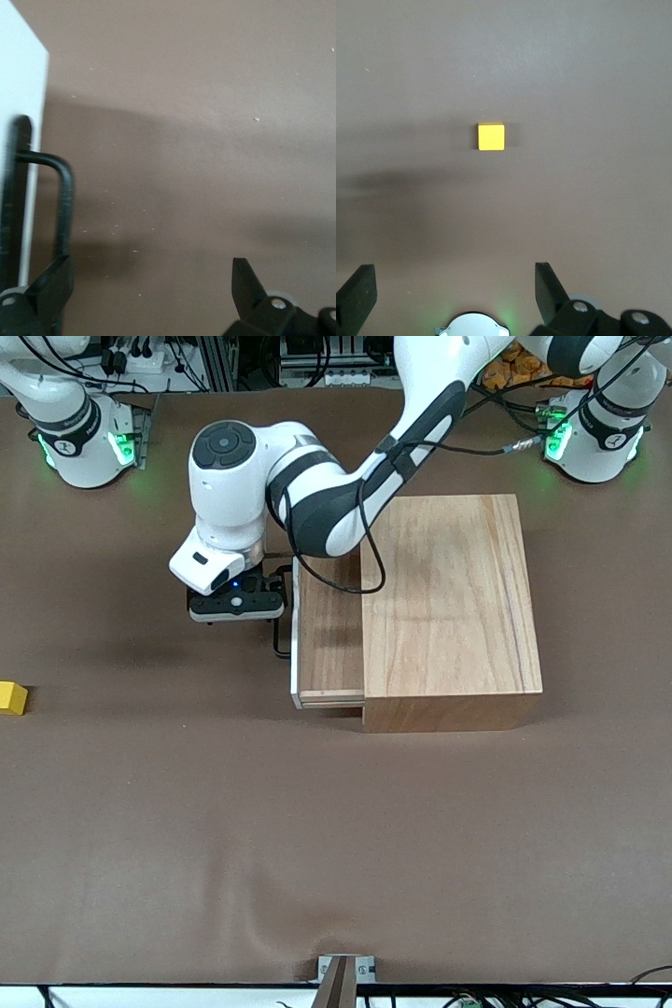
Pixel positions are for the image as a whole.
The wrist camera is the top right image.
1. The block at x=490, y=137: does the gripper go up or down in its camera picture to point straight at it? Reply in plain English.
Up, toward the block at x=490, y=137.
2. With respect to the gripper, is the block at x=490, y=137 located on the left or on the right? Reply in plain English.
Should be right.
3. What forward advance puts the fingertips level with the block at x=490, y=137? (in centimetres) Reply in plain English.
39.6 centimeters along the approach axis.
